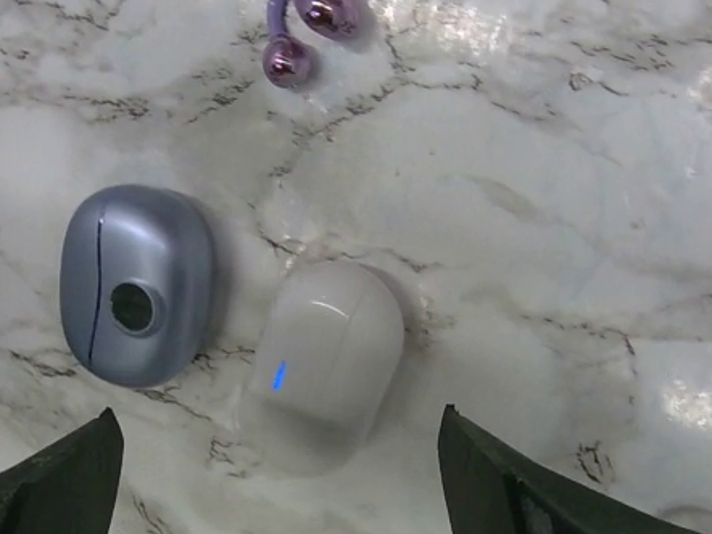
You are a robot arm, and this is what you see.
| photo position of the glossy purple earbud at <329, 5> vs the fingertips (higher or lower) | Higher |
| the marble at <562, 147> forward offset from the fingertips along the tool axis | 5.9 centimetres |
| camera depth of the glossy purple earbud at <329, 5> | 15.2 centimetres |
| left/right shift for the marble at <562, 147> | Right by 7.1 centimetres |
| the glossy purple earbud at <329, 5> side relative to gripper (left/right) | Right |
